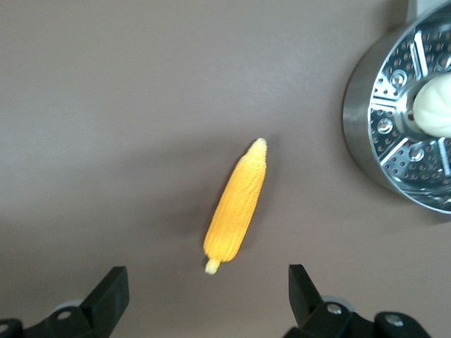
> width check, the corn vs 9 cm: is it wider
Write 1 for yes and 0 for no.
0
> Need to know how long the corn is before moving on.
21.4 cm
